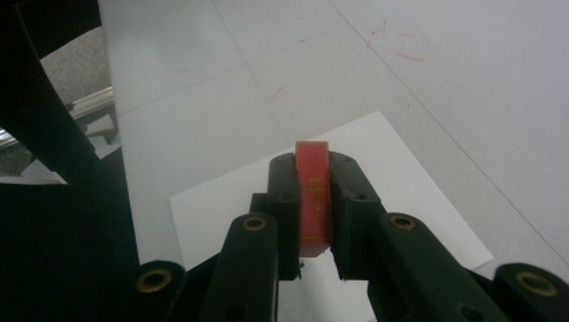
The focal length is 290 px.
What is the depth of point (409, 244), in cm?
6.3
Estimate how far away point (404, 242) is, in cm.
6.4
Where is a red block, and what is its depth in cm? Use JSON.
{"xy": [313, 163], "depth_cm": 10.0}
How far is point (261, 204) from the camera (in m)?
0.08
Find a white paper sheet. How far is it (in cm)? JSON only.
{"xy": [317, 298], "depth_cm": 14.5}
